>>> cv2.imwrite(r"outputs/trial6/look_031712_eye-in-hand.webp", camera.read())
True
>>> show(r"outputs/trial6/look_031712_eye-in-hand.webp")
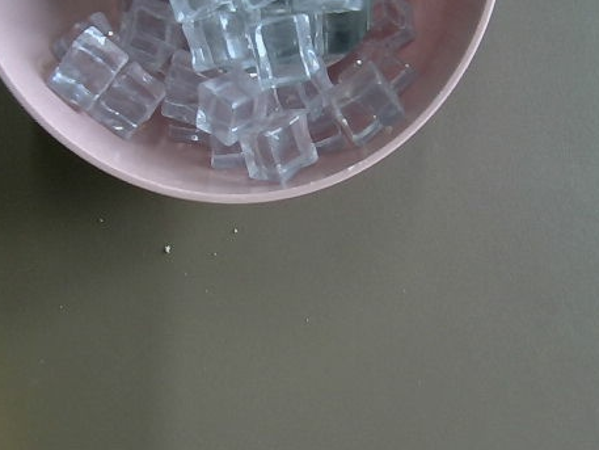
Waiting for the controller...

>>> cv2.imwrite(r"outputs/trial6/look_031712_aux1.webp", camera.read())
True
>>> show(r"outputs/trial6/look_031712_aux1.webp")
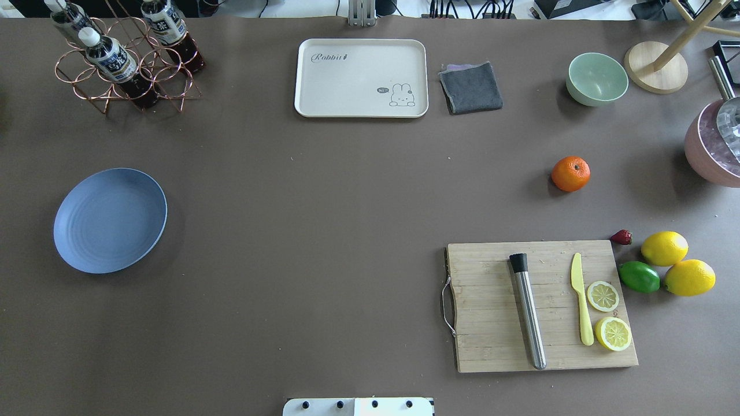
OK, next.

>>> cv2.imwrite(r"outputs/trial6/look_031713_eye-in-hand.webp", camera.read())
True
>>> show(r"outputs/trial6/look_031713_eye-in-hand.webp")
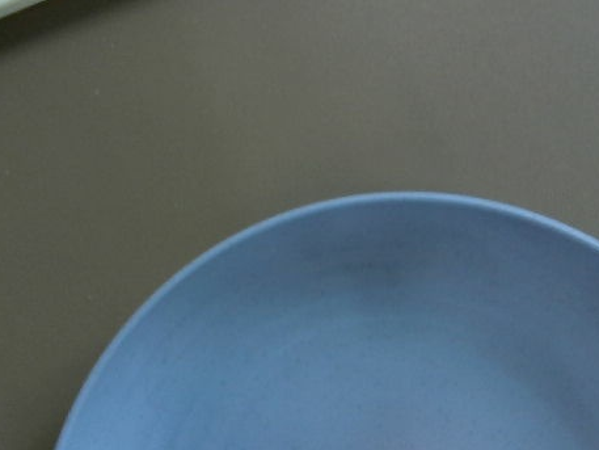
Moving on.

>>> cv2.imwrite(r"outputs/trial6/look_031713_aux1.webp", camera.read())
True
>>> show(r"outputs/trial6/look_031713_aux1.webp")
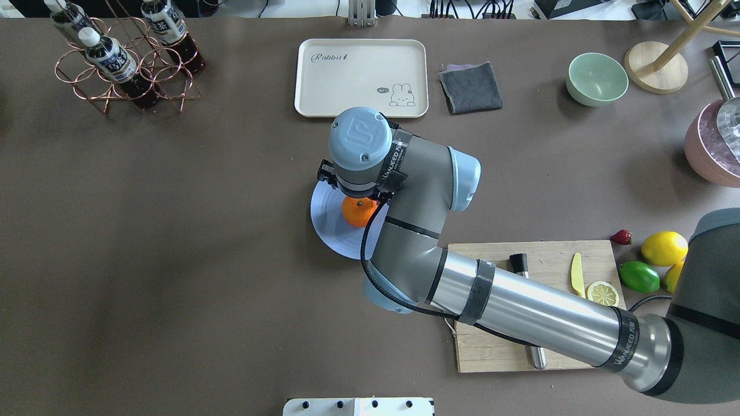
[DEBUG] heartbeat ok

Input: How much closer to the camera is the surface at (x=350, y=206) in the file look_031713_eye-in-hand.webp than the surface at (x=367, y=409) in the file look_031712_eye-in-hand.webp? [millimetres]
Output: 151 millimetres.
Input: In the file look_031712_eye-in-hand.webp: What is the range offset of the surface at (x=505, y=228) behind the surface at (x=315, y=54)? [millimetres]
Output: About 99 millimetres.
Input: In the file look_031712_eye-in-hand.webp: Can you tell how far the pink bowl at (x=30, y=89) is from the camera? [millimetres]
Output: About 226 millimetres.
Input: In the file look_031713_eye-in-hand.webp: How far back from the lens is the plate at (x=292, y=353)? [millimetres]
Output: About 208 millimetres.
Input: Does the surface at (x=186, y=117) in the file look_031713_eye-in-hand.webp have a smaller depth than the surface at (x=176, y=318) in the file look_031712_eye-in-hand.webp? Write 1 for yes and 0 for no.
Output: 1
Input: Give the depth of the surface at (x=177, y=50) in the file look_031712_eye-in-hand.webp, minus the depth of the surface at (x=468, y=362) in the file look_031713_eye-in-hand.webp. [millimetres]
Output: 56 millimetres.
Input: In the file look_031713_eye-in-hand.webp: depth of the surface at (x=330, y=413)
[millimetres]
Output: About 205 millimetres.
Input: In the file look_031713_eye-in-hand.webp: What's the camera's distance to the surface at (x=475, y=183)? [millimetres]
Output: About 213 millimetres.
